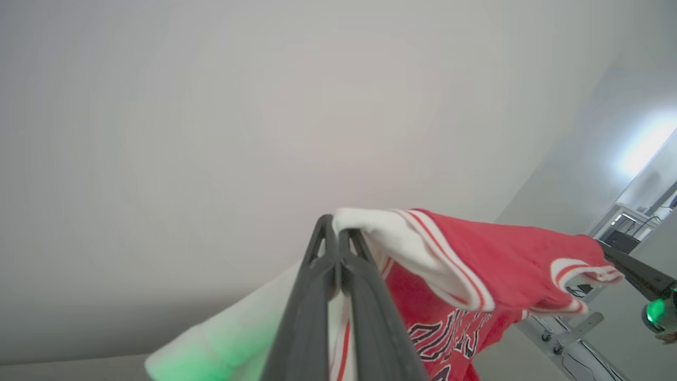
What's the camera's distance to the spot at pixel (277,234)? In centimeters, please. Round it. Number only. 38
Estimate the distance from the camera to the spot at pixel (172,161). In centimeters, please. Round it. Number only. 29
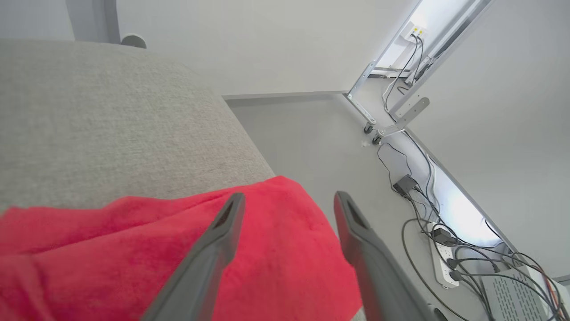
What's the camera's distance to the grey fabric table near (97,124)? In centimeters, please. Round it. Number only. 21
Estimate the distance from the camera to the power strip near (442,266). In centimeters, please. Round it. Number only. 98
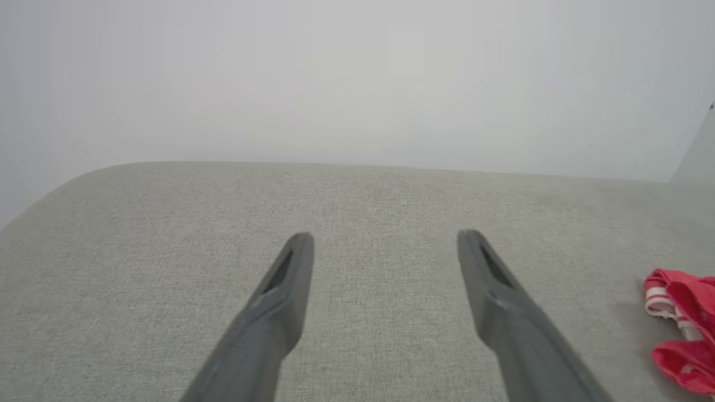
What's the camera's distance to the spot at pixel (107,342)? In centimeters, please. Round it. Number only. 25
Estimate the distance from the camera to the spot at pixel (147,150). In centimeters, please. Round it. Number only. 61
